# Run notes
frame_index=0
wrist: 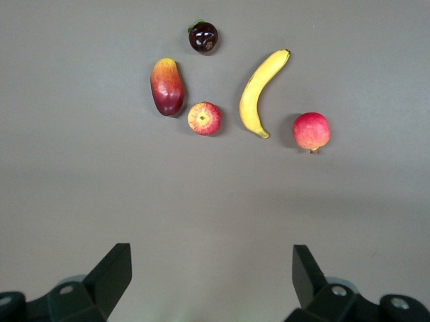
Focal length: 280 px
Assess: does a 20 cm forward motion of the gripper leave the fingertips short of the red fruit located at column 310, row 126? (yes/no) Yes
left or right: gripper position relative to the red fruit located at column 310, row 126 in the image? left
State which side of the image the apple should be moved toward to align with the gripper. right
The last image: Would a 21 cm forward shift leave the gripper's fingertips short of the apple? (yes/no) Yes
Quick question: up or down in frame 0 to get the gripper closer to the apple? up
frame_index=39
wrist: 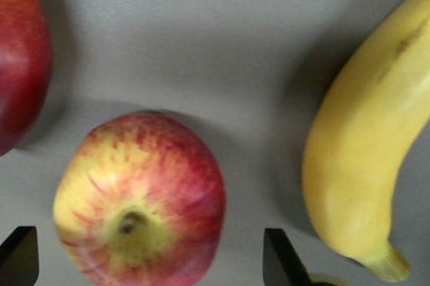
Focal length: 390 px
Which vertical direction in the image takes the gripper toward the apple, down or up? up
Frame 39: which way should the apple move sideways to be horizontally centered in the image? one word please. right
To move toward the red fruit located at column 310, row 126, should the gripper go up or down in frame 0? up
